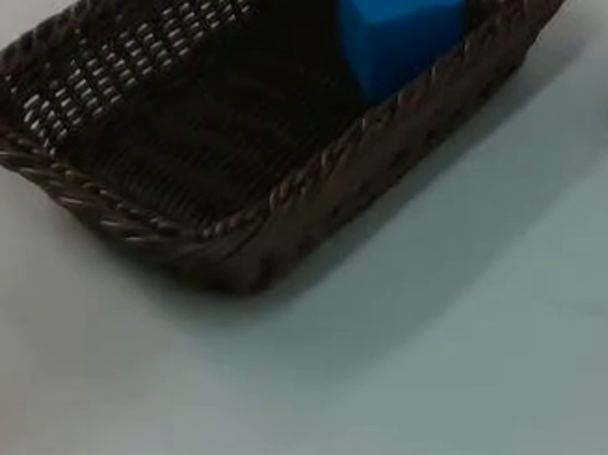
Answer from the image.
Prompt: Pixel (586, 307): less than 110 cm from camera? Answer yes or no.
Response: yes

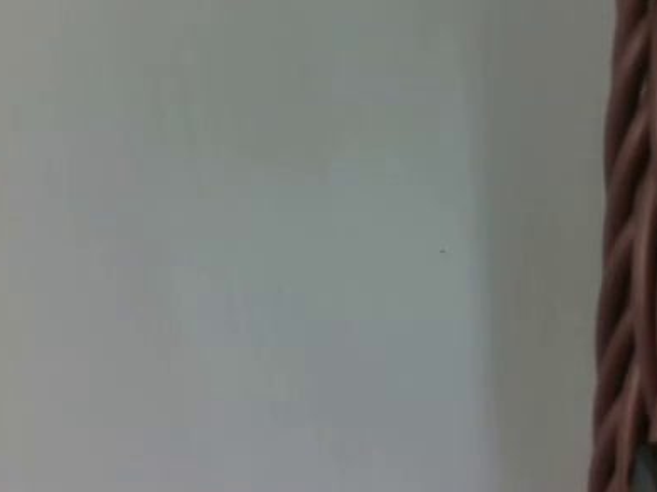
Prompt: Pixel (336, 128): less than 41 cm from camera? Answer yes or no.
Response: yes

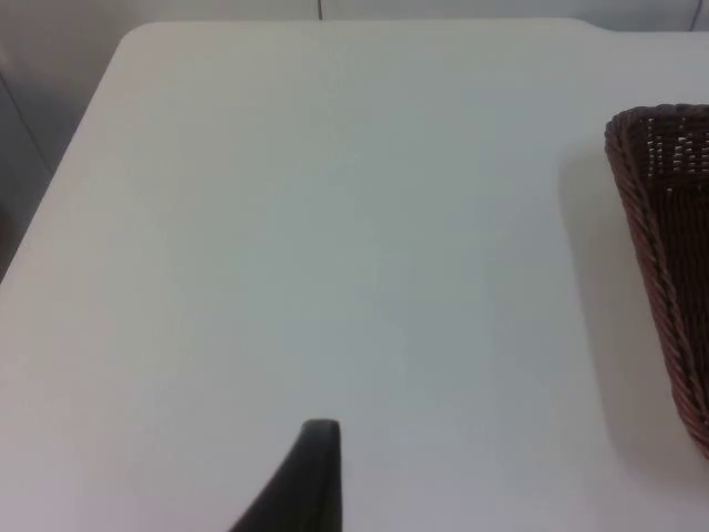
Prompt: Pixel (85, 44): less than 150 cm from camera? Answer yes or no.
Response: yes

